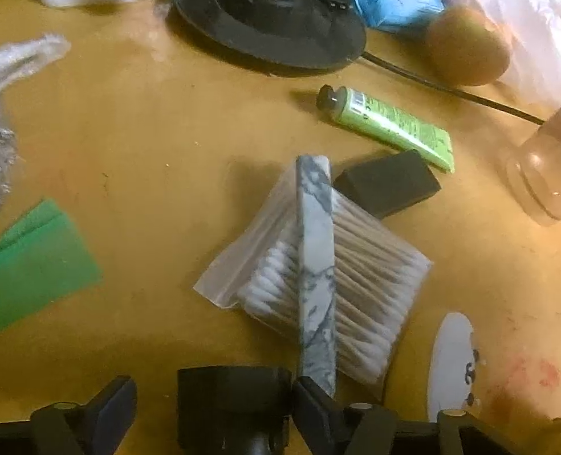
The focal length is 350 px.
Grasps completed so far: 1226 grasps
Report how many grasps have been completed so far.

So far, 1226 grasps have been completed.

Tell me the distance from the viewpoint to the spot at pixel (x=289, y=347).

6.0 inches

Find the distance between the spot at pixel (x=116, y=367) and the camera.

4.9 inches

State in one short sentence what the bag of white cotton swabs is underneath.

The bag of cotton swabs is under the marble-patterned strip.

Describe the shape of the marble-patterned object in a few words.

Long, thin and rectangular

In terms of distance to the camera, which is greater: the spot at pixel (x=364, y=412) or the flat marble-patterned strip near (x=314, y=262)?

the flat marble-patterned strip near (x=314, y=262)

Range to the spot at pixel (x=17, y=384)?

4.2 inches

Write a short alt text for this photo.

A robot gripper's view of a tabletop scattered with small household items.

